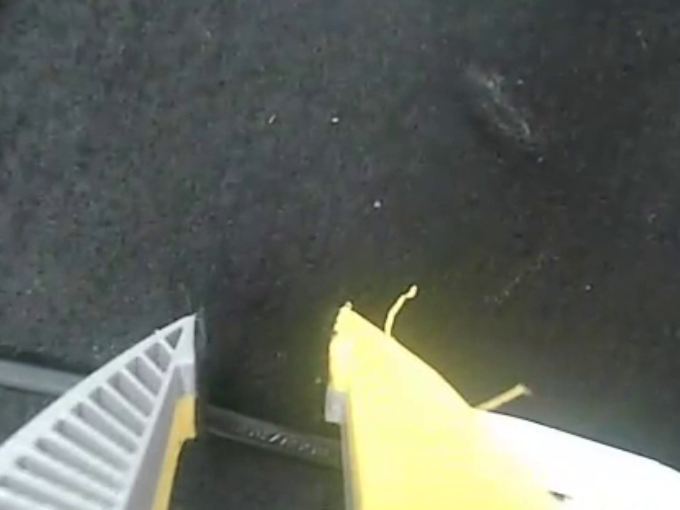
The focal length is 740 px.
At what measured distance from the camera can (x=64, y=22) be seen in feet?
0.42

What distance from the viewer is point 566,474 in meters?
0.14

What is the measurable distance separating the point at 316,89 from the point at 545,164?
0.05m

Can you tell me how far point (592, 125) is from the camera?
0.502 feet

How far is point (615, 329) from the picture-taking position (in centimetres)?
15.6

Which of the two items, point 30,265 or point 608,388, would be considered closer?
point 30,265

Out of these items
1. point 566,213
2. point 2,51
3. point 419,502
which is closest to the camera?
point 419,502

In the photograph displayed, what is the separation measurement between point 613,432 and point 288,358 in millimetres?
68

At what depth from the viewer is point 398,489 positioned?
0.287 ft

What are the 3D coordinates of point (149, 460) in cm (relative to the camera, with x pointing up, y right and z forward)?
(-2.7, -2.5, 9.7)

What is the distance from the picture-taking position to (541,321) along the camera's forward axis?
0.15 m

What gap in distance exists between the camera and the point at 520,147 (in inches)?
5.88

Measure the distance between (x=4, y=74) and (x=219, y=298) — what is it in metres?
0.06

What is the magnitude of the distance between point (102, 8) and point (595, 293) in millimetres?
110

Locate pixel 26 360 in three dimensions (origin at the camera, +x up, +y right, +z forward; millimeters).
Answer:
(-19, -56, 129)

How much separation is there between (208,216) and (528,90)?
6.7 centimetres

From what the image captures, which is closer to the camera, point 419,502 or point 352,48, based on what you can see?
point 419,502

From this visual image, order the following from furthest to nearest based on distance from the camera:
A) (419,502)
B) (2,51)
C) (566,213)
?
(566,213) → (2,51) → (419,502)

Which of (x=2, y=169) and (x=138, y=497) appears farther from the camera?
(x=2, y=169)

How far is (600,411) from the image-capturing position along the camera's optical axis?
0.16 m

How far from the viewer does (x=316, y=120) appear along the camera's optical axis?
13.9 cm

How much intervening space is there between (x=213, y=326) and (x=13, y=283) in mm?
36

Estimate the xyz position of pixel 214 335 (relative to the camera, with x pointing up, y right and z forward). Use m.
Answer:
(-0.015, -0.023, 0.136)
